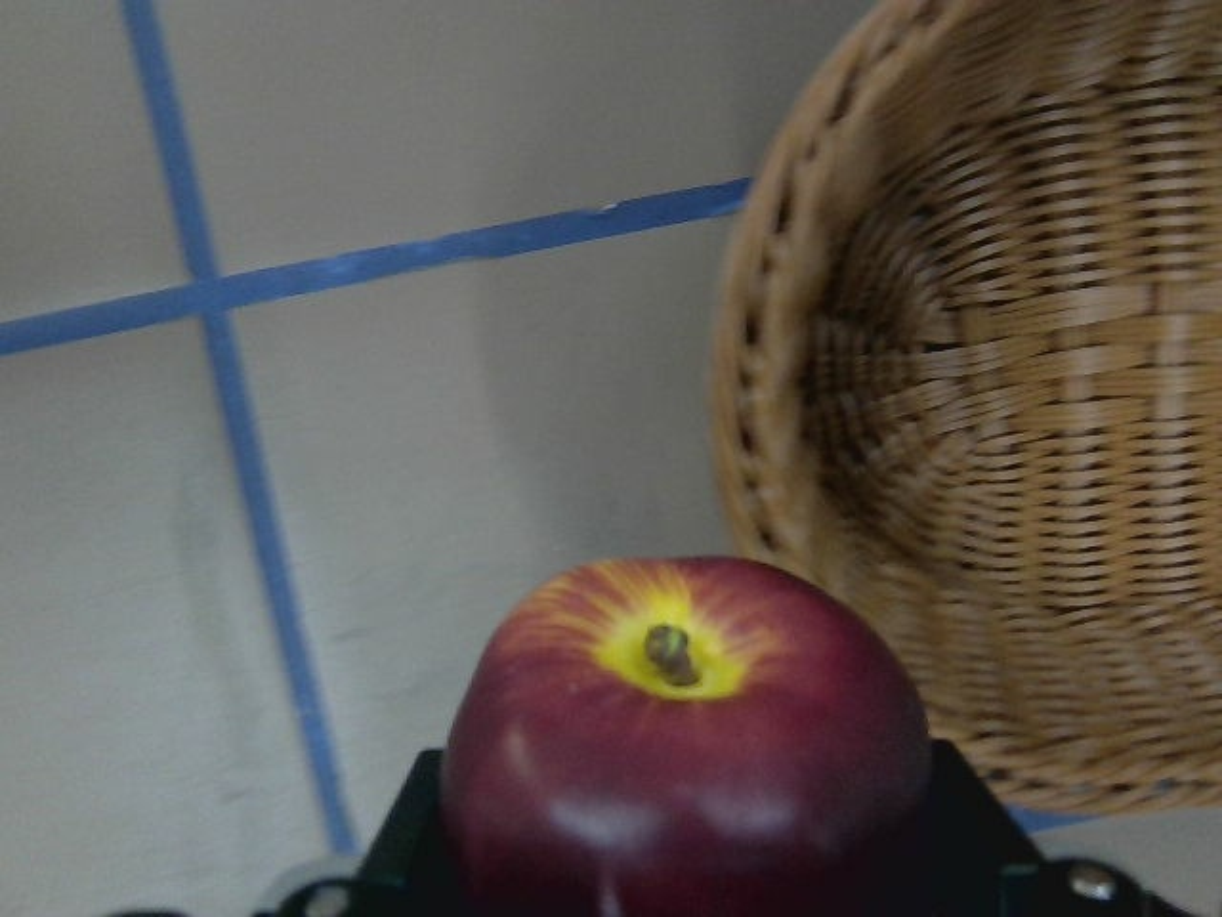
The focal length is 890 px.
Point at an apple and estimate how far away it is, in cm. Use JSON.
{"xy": [684, 736], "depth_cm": 11.2}
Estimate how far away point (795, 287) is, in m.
0.223
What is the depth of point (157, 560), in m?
0.298
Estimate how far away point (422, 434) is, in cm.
29.3
